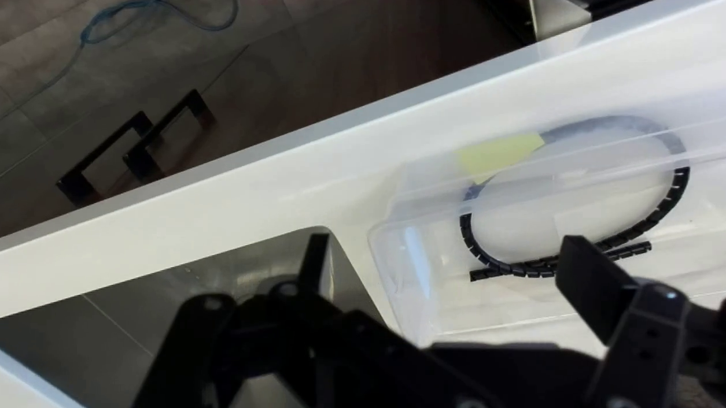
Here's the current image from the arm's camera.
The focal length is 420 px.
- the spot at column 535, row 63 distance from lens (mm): 318
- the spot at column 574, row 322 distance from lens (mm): 464
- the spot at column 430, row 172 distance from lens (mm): 378
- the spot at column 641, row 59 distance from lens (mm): 311
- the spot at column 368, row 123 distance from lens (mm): 356
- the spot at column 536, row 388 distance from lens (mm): 83
